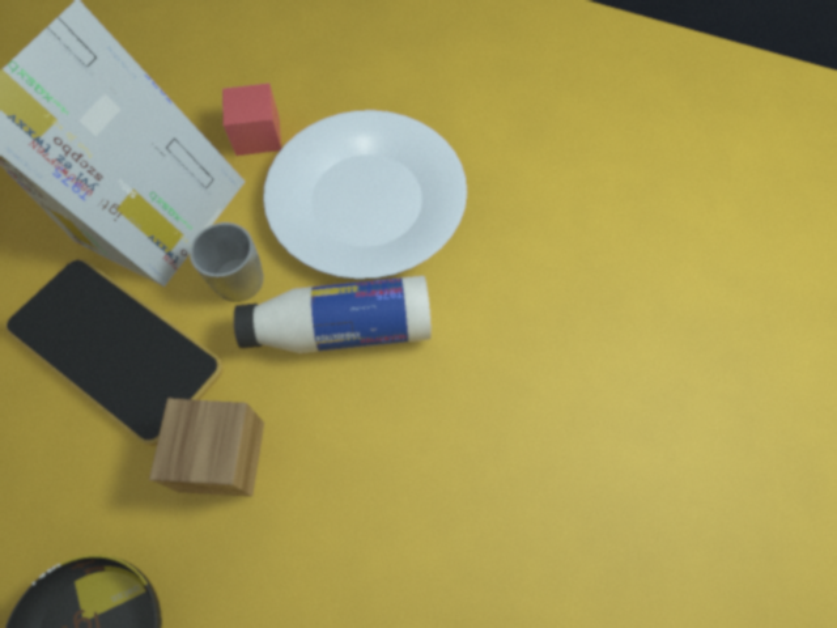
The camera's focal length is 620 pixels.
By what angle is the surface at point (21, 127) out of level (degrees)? Approx. 58°.
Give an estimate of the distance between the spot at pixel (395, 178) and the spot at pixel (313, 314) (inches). Approx. 6 inches.
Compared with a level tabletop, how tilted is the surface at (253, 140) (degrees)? Approx. 90°.
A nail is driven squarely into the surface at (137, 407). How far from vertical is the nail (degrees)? Approx. 0°.
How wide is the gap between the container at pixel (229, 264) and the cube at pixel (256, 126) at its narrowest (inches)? Approx. 4 inches.
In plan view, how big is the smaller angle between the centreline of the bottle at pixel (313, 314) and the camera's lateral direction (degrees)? Approx. 6°.
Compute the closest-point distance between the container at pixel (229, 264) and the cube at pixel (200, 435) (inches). Approx. 3 inches.
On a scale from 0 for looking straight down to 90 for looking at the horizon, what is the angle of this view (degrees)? Approx. 25°.
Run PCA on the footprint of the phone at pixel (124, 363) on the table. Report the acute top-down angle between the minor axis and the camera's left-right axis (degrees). Approx. 55°.
